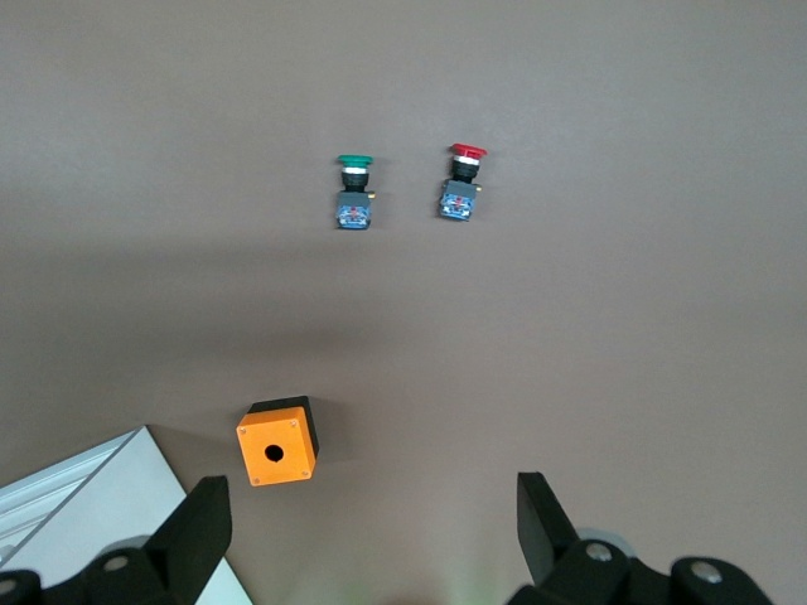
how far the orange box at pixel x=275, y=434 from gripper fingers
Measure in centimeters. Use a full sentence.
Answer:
The gap between the jaw tips and the orange box is about 43.0 cm.
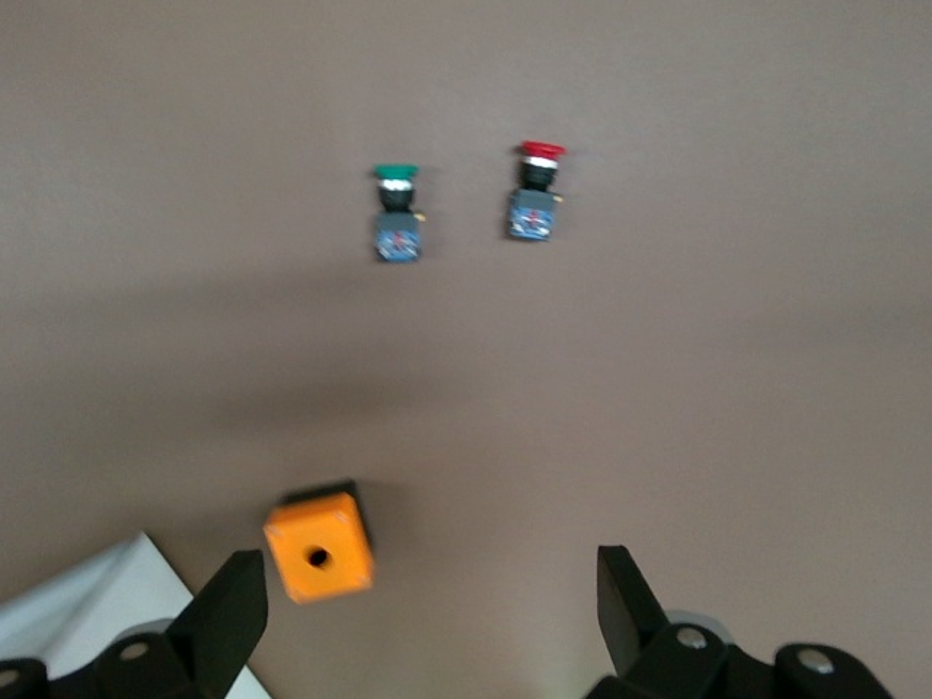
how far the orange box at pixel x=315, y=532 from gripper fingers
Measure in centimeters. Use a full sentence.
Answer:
The gap between the jaw tips and the orange box is about 37.2 cm.
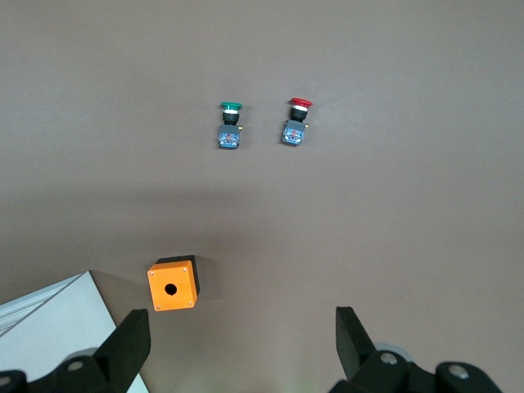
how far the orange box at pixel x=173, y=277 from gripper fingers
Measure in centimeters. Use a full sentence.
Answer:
The gap between the jaw tips and the orange box is about 43.8 cm.
